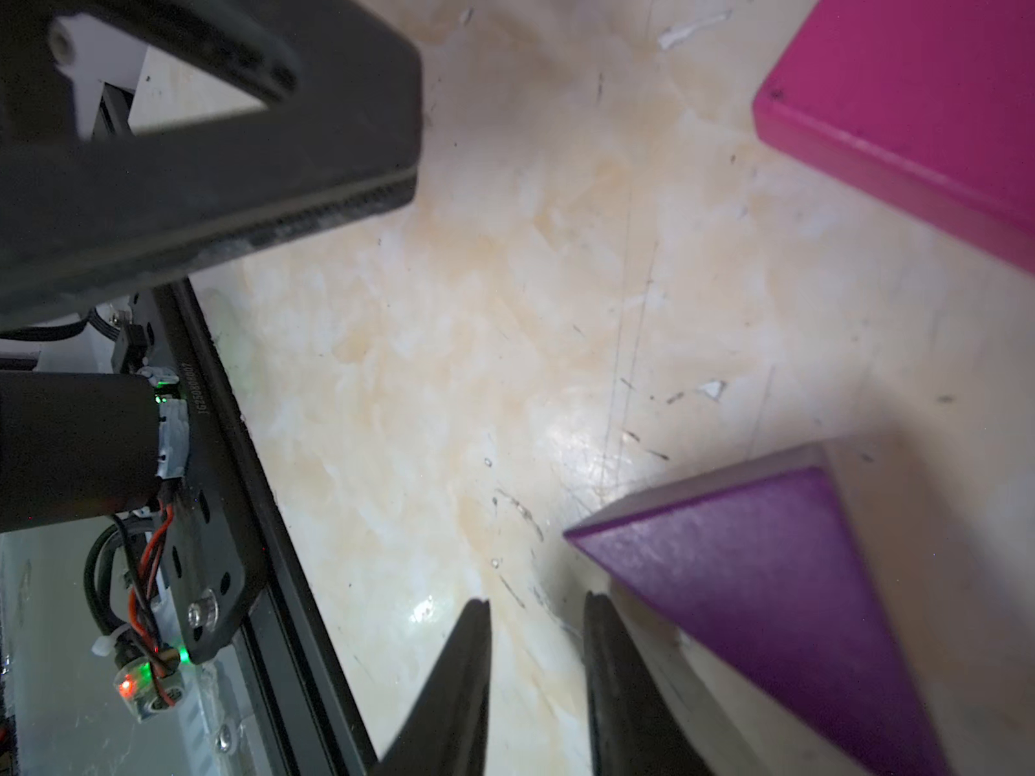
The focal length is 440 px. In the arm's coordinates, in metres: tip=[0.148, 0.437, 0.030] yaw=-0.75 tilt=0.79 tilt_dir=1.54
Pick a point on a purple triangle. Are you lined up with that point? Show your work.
Purple triangle: pixel (768, 590)
Going straight down, the gripper lands at: (571, 598)
Offset right in the image ≈ 0.047 m
Offset up in the image ≈ 0.020 m
Image right, in the arm's axes = (cos(yaw), sin(yaw)) = (cos(-0.75), sin(-0.75)) = (0.732, -0.682)
Image up, in the arm's axes = (-sin(yaw), cos(yaw)) = (0.682, 0.732)
Move = offset right × image right + offset up × image up = 0.047 × (0.732, -0.682) + 0.020 × (0.682, 0.732) = (0.048, -0.017) m
New position = tip + move = (0.148, 0.437) + (0.048, -0.017) = (0.196, 0.420) m
Distance to move = √(0.048² + (-0.017)²) = 0.051 m
Lined up (within 0.02 m)? 0.051 ≥ 0.02, so no
